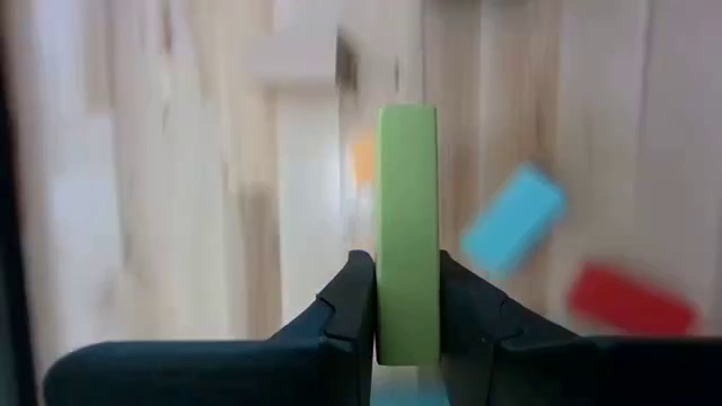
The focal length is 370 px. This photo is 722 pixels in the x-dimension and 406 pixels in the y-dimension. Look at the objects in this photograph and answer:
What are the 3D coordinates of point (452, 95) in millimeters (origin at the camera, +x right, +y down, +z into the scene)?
(53, -67, 220)

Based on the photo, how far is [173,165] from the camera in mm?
262

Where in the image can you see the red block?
(626, 303)

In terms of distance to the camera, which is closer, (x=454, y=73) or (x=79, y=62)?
(x=454, y=73)

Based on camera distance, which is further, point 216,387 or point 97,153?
point 97,153

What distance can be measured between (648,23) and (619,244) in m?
0.123

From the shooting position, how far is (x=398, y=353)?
0.080 m

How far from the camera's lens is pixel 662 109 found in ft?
0.654

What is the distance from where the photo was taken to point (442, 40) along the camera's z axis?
0.715ft

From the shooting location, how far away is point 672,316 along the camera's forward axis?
19.6 cm

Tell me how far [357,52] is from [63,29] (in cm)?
22.4

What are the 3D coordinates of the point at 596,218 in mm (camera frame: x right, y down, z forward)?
(135, 7, 212)

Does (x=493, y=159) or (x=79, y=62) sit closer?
(x=493, y=159)

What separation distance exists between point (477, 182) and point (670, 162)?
0.342 feet

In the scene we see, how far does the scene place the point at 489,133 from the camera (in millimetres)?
218

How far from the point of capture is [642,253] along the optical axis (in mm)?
209

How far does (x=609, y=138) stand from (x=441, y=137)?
94mm

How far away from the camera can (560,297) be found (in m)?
0.220
